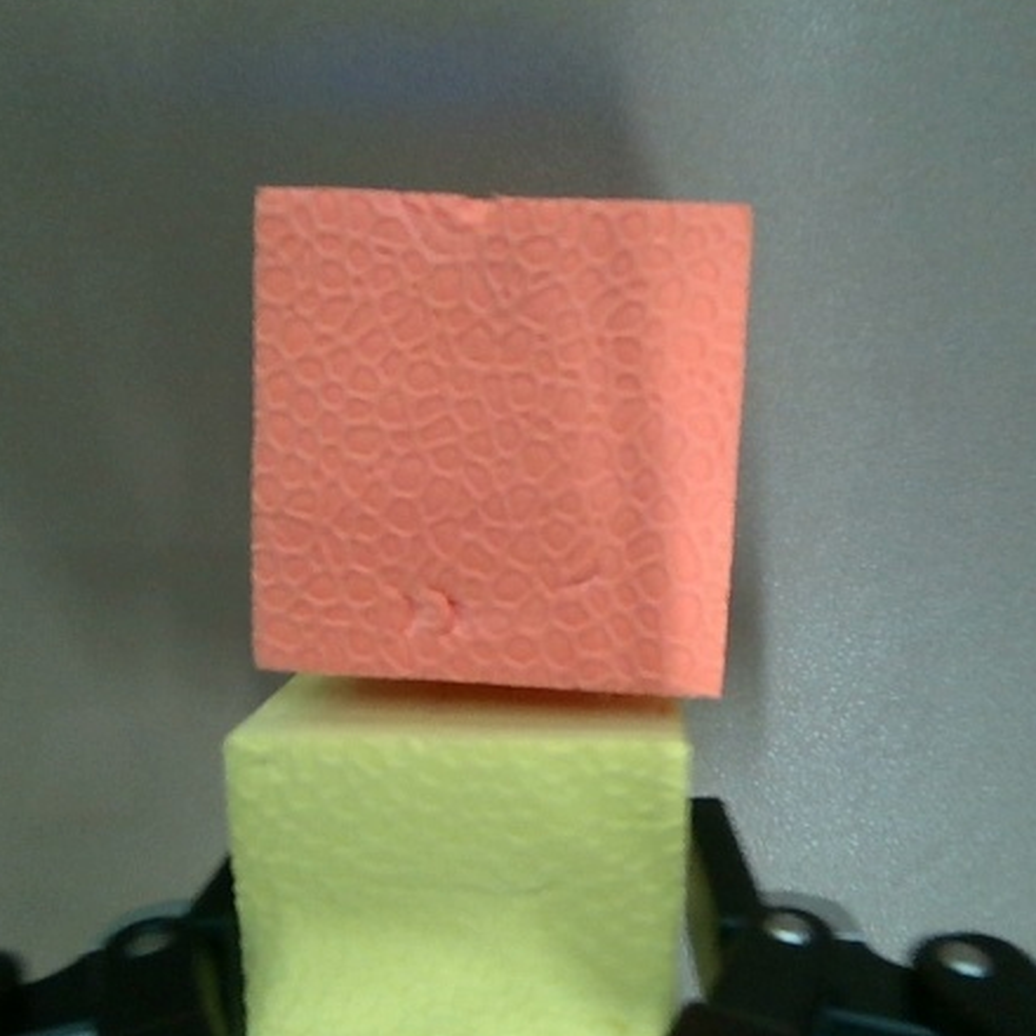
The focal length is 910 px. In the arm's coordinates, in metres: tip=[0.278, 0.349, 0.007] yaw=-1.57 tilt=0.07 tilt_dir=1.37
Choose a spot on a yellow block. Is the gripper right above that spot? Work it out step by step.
Yellow block: pixel (455, 888)
Where the gripper would land: (493, 832)
Gap right in the image: about 0.001 m
Gap up in the image: about 0.016 m (measured in the arm's xy plane; from this camera angle, the point appears below the landing spot)
Image right, in the arm's axes = (cos(yaw), sin(yaw)) = (cos(-1.57), sin(-1.57)) = (0.001, -1.000)
Image up, in the arm's axes = (-sin(yaw), cos(yaw)) = (1.000, 0.001)
Move = gap right * image right + gap up * image up = 0.001 * (0.001, -1.000) + 0.016 * (1.000, 0.001) = (0.016, -0.001) m
Goal = tip + move = (0.278, 0.349) + (0.016, -0.001) = (0.294, 0.348) m
Length of the move = sqrt(0.016^2 + (-0.001)^2) = 0.016 m
Lined up (within 0.02 m)? 0.016 < 0.02, so yes
